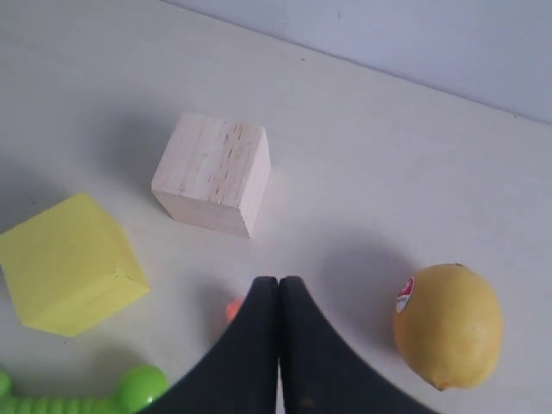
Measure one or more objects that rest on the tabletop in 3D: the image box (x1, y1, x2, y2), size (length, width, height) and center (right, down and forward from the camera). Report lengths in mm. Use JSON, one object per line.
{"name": "yellow fruit", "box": [393, 264, 504, 391], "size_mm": [64, 55, 58], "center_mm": [97, 71, 257]}
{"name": "wooden block", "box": [152, 114, 271, 237], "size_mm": [62, 62, 61], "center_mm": [-40, -18, 300]}

